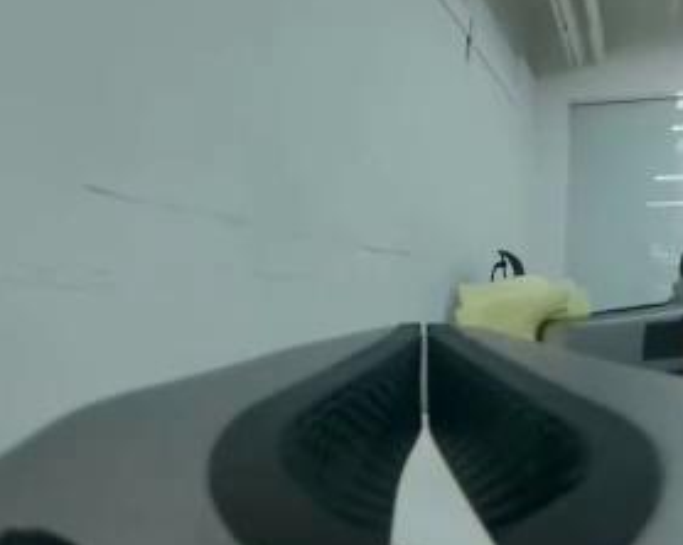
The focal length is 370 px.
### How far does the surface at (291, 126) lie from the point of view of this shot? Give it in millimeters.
837 millimeters

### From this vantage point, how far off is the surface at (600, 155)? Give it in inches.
81.8 inches

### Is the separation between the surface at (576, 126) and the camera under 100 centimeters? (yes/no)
no

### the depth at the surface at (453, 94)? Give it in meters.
1.385 meters

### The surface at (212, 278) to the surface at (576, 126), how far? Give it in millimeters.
2602 millimeters

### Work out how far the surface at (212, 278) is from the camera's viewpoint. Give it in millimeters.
771 millimeters

